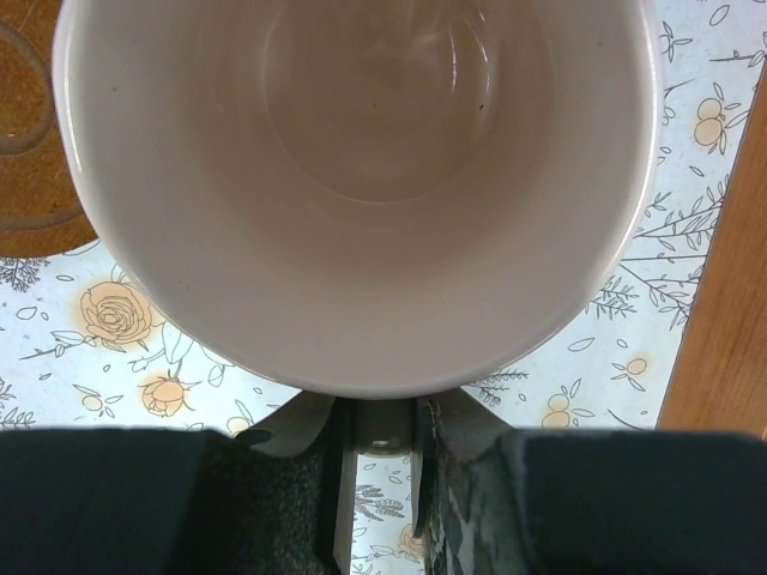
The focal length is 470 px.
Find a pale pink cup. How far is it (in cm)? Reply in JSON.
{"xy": [360, 179], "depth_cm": 14.1}
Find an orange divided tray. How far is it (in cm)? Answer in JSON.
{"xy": [26, 186], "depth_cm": 15.3}
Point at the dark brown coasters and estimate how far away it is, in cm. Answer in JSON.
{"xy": [25, 157], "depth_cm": 15.0}
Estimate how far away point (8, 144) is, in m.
0.15
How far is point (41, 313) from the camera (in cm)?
17.8
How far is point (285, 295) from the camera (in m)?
0.09
